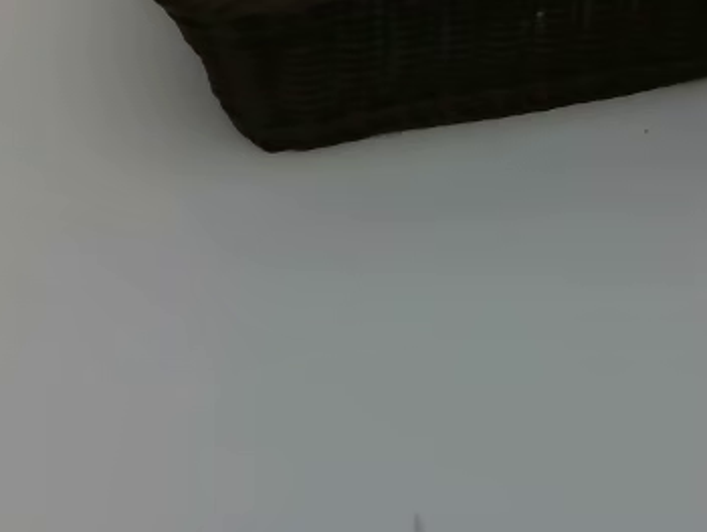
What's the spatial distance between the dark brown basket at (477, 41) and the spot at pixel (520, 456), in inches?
I get 6.8 inches.
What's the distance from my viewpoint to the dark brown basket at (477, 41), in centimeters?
49.9 centimeters or so.
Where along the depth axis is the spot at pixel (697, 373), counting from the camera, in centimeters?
It's about 44.7 centimeters away.
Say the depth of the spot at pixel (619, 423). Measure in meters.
Its depth is about 0.433 meters.
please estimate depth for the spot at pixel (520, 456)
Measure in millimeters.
About 426 millimeters from the camera.
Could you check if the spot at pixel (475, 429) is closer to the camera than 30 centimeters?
no
